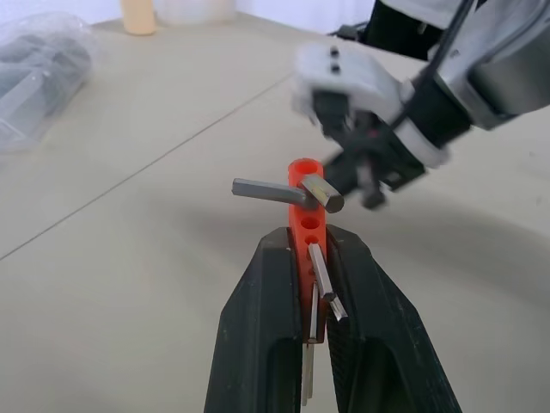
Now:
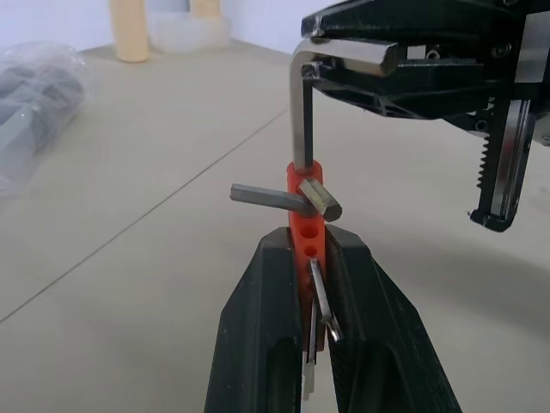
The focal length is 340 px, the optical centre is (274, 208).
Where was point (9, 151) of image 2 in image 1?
[21, 110]
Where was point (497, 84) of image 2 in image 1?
moved
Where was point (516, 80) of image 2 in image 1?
moved
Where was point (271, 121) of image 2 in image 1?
[269, 89]
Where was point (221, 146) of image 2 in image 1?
[218, 111]
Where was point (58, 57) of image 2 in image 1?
[67, 26]
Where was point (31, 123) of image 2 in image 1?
[41, 86]
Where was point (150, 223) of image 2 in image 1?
[147, 175]
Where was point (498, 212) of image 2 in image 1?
moved
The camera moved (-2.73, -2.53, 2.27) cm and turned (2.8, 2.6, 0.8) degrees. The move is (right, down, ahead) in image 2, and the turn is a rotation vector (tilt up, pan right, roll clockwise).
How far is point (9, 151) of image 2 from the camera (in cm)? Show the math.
In image 1: (21, 110)
Lens distortion: too large to triangulate
Estimated depth ≈ 28.4 cm
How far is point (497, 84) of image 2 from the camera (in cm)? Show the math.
In image 1: it moved, so can't triangulate
Estimated depth ≈ 9.5 cm
